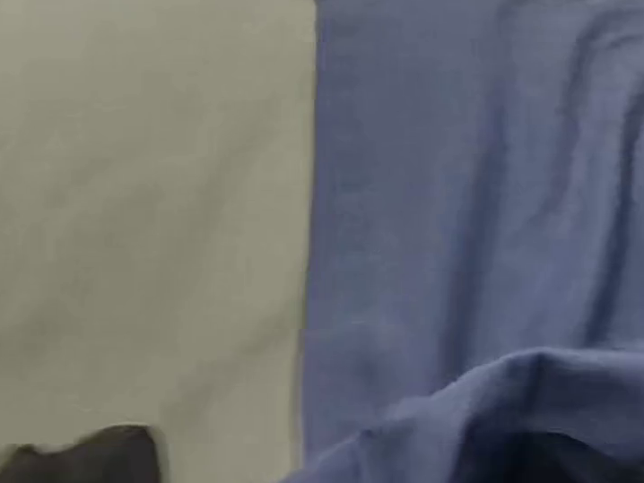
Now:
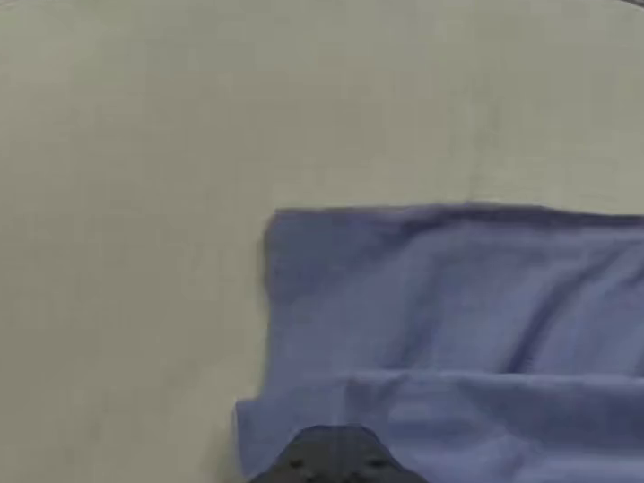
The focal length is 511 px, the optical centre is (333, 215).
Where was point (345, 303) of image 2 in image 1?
[379, 91]
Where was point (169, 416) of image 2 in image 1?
[213, 204]
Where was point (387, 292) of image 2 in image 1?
[419, 80]
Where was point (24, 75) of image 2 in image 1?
out of view
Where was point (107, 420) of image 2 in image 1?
[143, 221]
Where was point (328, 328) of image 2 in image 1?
[367, 111]
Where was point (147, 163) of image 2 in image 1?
[150, 24]
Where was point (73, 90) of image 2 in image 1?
out of view
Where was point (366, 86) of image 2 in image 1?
out of view
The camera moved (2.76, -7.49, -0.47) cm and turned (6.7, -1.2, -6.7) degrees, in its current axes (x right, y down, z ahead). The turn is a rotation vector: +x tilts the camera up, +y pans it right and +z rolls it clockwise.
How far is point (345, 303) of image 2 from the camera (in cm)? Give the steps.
Same point in image 1: (379, 91)
Lens distortion: small
With the camera's turn undone = (379, 91) rotated by (-6.7, 1.2, 6.7) degrees = (399, 159)
Parallax in y = 159 - 303 = -144 px
Pixels from centre = 159 - 215 = -56 px
Depth = (focal length * move down - pixels from centre * move ahead) / parallax = (511 * (-7.49) - (-56) * (-0.47)) / (-144) = (-3827.39 - 26.32) / (-144) = -3853.71 / (-144) = 26.8 cm
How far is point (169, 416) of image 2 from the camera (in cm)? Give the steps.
Same point in image 1: (213, 204)
Lens distortion: too large to triangulate
Depth ≈ 20.7 cm
